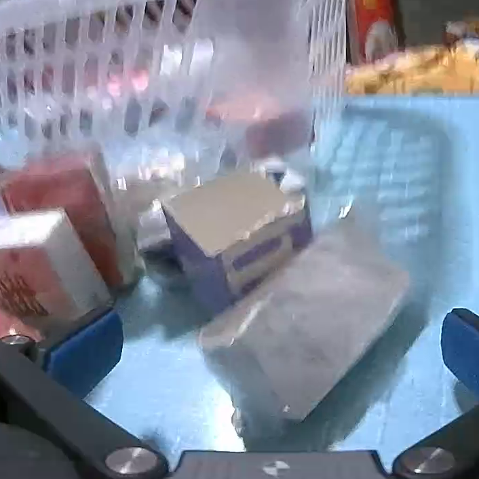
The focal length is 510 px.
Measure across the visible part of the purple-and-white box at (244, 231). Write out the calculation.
Actual span: about 4.9 cm
Edge pixels: (180, 261), (306, 204)
Span in pixels = sqrt((306 - 180)^2 + (261 - 204)^2) = 138 px
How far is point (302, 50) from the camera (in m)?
0.230
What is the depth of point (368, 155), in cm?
29.1
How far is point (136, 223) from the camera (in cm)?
21.2
